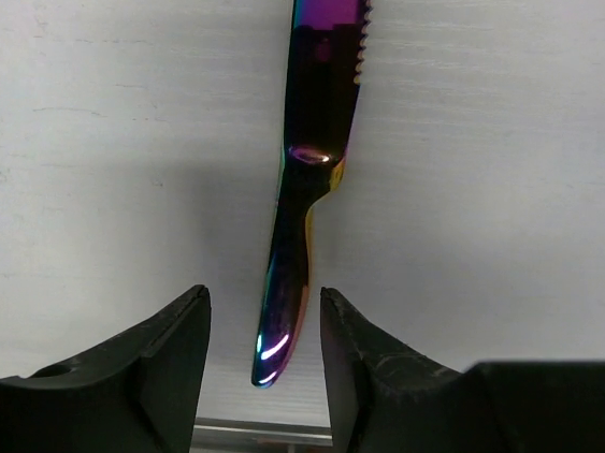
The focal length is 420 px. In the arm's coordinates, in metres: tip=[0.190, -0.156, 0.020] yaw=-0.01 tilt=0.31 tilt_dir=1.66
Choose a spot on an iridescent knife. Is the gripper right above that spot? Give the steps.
Iridescent knife: pixel (331, 14)
Where the gripper would land: (264, 291)
Gap right in the picture ≈ 0.019 m
Gap up in the picture ≈ 0.088 m
Picture right, in the arm's axes = (cos(yaw), sin(yaw)) = (cos(-0.01), sin(-0.01)) = (1.000, -0.010)
Picture up, in the arm's axes = (-sin(yaw), cos(yaw)) = (0.010, 1.000)
Move = gap right × picture right + gap up × picture up = 0.019 × (1.000, -0.010) + 0.088 × (0.010, 1.000) = (0.020, 0.088) m
New position = tip + move = (0.190, -0.156) + (0.020, 0.088) = (0.210, -0.068) m
Distance to move = √(0.020² + 0.088²) = 0.090 m
Lined up (within 0.02 m)? 0.090 ≥ 0.02, so no
